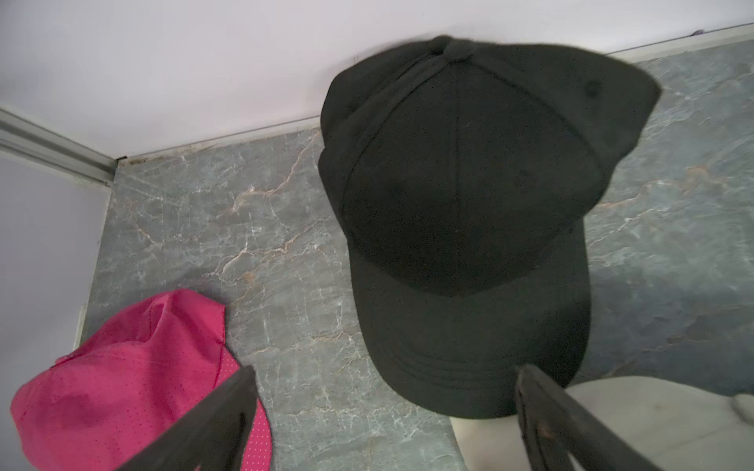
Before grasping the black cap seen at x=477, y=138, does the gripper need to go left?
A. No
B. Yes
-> A.
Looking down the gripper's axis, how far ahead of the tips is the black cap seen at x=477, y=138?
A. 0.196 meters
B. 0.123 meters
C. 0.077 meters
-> C.
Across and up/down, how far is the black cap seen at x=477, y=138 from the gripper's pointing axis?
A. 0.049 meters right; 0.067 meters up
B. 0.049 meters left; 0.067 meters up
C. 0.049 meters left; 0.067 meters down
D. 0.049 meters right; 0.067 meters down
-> A.
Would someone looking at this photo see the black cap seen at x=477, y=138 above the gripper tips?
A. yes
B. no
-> A.
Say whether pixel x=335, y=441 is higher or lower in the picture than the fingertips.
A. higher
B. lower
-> B.
